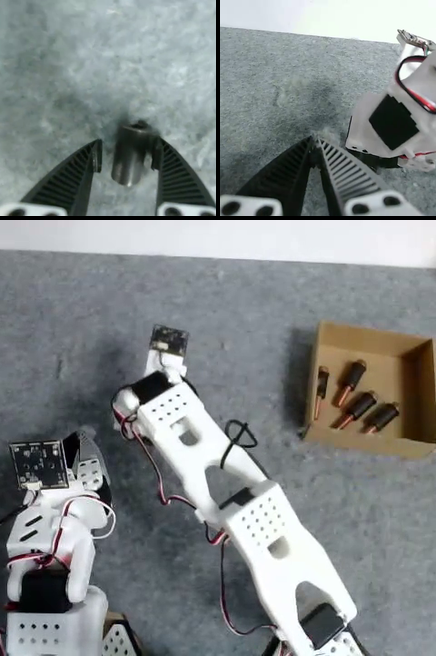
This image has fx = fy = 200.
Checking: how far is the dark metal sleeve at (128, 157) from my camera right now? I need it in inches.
4.6 in.
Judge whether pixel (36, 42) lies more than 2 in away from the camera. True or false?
True.
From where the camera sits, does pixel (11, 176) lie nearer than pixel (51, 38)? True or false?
False.
